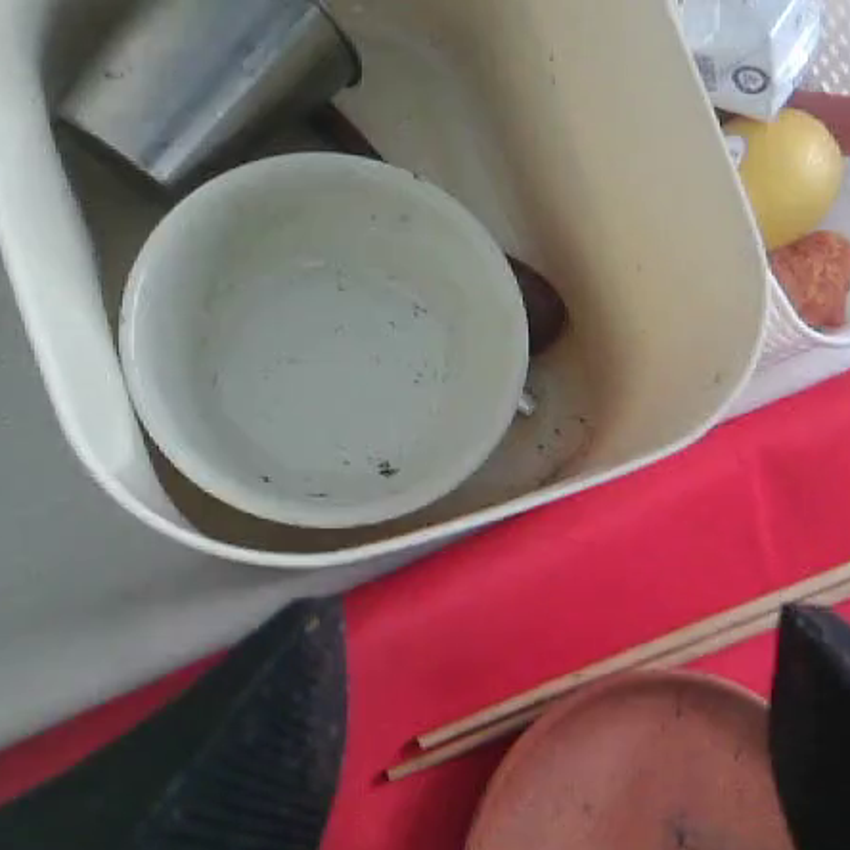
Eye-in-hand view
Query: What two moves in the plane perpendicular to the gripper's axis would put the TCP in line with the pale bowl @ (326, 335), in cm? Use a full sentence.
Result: The sideways and vertical offset from the gripper's axis to the pale bowl @ (326, 335) is 9.0 cm to the left and 2.4 cm down.
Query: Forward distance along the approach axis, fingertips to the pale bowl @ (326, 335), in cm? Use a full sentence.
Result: Along the gripper's pointing direction, the pale bowl @ (326, 335) lies ahead of the fingertips by 24.2 cm.
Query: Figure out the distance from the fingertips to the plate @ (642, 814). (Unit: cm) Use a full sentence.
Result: The distance from the fingertips to the plate @ (642, 814) is 26.0 cm.
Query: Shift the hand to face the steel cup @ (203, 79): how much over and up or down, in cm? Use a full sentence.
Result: Pointing the fingers straight at the steel cup @ (203, 79) calls for a shift of 11.8 cm to the left and 6.6 cm up.
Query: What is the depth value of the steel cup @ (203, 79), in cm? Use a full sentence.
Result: The camera's distance to the steel cup @ (203, 79) comes out to 30.9 cm.
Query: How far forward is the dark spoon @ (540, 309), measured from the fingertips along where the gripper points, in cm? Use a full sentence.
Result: Moving straight along its axis, the tool tip reaches the level of the dark spoon @ (540, 309) after 26.0 cm.
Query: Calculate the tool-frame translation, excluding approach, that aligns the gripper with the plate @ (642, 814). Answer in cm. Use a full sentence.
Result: Aligning the claw with the plate @ (642, 814) in gripper coordinates takes 2.8 cm to the right and 18.9 cm down.
